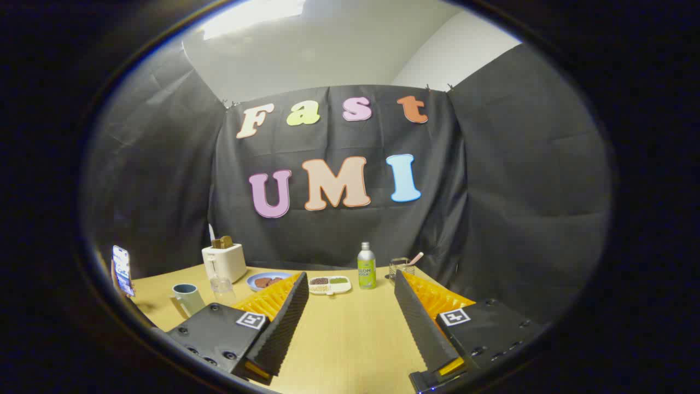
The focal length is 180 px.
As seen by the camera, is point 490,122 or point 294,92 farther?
point 294,92

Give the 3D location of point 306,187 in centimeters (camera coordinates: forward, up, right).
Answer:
(100.8, 10.9, -27.8)

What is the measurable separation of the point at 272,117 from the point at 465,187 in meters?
1.441

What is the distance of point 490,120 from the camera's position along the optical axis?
25.56 inches

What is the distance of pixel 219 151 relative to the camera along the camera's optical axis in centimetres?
105.2

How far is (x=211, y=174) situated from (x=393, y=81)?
5.859 feet

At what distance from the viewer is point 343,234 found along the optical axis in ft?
3.170

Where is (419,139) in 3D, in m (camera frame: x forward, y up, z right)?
(1.008, 0.465, 0.409)

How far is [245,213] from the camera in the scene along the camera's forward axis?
1006mm

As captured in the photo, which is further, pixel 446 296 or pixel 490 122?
pixel 490 122

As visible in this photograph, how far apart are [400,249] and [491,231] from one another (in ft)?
1.666

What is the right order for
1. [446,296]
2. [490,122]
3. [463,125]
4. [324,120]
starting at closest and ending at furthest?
[446,296], [490,122], [463,125], [324,120]

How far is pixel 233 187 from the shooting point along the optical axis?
102.6cm

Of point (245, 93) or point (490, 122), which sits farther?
point (245, 93)

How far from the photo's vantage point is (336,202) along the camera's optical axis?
3.243ft

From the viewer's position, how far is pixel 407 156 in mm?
995

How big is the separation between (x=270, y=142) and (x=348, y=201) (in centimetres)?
72.5

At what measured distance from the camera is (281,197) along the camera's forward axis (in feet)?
3.309

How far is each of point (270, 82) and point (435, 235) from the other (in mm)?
1811

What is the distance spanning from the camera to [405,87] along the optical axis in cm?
108.8

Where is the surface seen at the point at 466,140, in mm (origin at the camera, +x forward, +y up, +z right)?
(876, 444, 686)

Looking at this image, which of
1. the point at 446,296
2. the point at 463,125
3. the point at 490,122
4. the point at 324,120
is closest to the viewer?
the point at 446,296

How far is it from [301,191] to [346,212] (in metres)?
0.298
